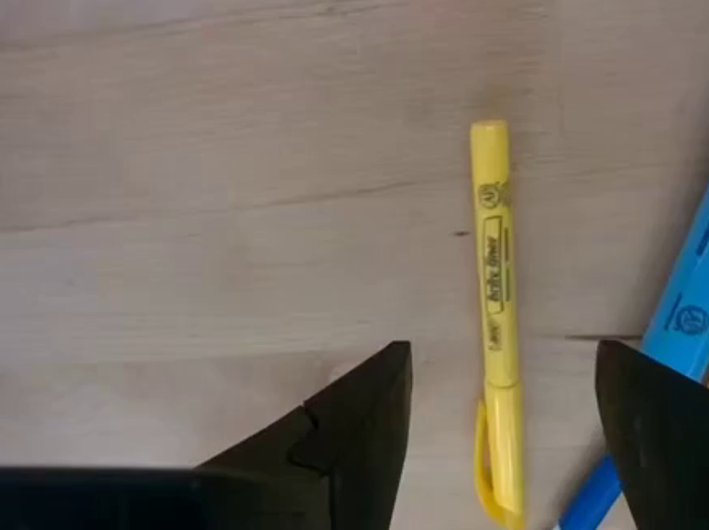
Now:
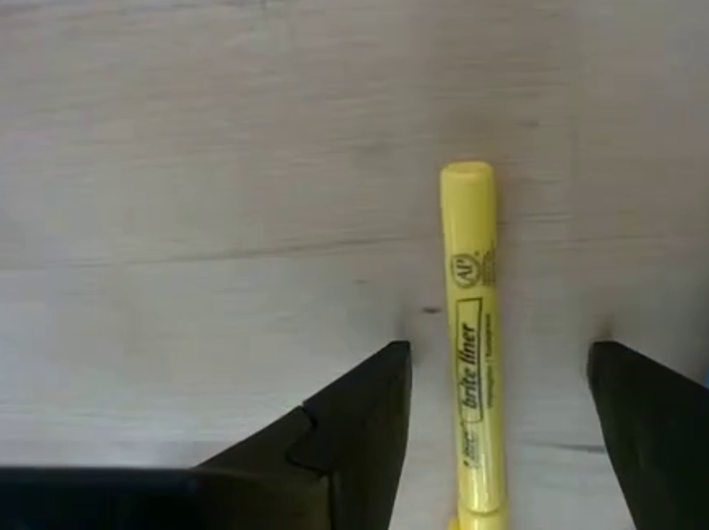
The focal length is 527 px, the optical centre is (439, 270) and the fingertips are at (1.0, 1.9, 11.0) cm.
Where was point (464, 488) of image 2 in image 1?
[489, 368]
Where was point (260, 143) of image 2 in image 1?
[337, 113]
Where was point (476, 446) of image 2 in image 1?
[499, 332]
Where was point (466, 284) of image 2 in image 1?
[490, 206]
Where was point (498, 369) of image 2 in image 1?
[513, 271]
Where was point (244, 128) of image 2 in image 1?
[326, 103]
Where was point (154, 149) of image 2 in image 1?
[260, 121]
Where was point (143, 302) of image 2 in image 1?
[247, 239]
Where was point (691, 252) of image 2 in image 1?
[650, 177]
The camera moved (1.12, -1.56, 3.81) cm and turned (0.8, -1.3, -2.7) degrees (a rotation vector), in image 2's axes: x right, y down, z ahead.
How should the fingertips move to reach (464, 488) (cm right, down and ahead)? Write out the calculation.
In image 1: (489, 368)
Lens distortion: small
Without the rotation = (489, 368) rotated by (-0.8, 1.3, 2.7) degrees = (496, 378)
Shift in y = 378 - 488 = -110 px
Pixels from centre = 378 - 270 = 108 px
Depth = (focal length × move down - pixels from centre × move ahead) / shift = (527 × (-1.56) - 108 × 3.81) / (-110) = (-822.12 - 411.48) / (-110) = -1233.6 / (-110) = 11.2 cm
Right of the camera = (x - centre x) × depth / focal length = (464 - 439) × 11.2 / 527 = 0.5 cm
Down from the camera = (y - centre y) × depth / focal length = (488 - 270) × 11.2 / 527 = 4.6 cm
From the fingertips = (right, down, depth) - fingertips = (0.5, 4.6, 11.2) - (1.0, 1.9, 11.0) = (-0.5, 2.7, 0.2) cm
Between the fingers? no
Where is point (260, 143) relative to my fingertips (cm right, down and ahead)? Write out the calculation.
In image 1: (337, 113)
Lens distortion: small
Without the rotation = (337, 113) rotated by (-0.8, 1.3, 2.7) degrees = (357, 117)
Shift in x = 357 - 260 = 97 px
Pixels from centre = 357 - 439 = -82 px
Depth = (focal length × move right - pixels from centre × move ahead) / shift = (527 × 1.12 - (-82) × 3.81) / 97 = (590.24 - (-312.42)) / 97 = 902.66 / 97 = 9.3 cm
Right of the camera = (x - centre x) × depth / focal length = (260 - 439) × 9.3 / 527 = -3.2 cm
Down from the camera = (y - centre y) × depth / focal length = (143 - 270) × 9.3 / 527 = -2.2 cm
From the fingertips = (right, down, depth) - fingertips = (-3.2, -2.2, 9.3) - (1.0, 1.9, 11.0) = (-4.2, -4.1, -1.7) cm
Between the fingers? no
